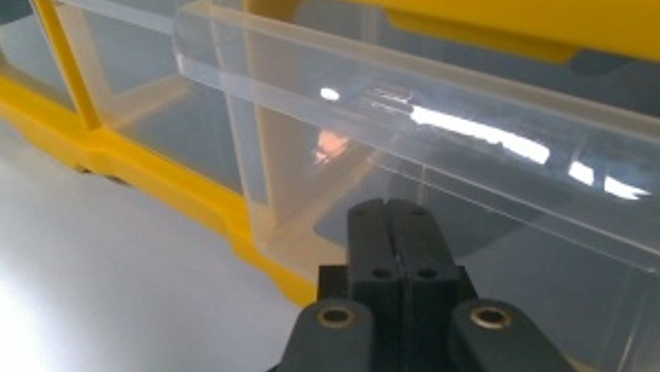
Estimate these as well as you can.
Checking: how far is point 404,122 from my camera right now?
approx. 0.077 m

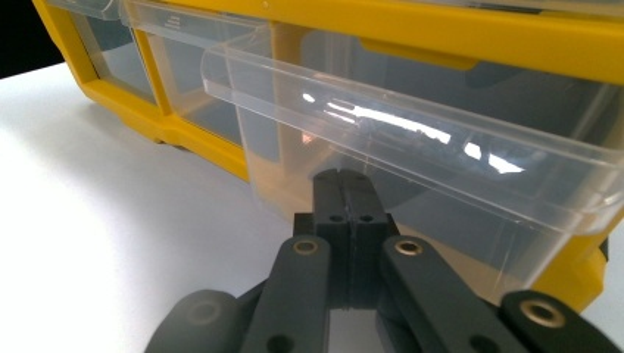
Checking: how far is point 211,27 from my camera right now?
approx. 0.149 m

